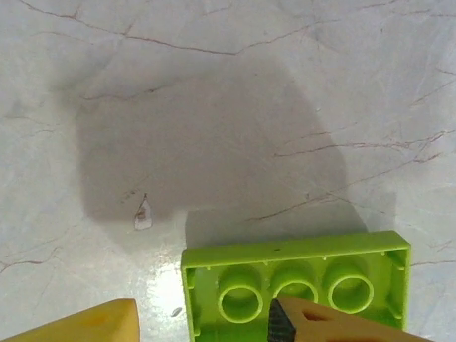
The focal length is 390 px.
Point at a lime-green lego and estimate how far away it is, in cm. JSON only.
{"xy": [352, 272], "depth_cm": 10.6}
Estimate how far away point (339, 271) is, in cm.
10.7
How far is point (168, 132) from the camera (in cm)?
11.4
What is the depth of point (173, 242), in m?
0.123
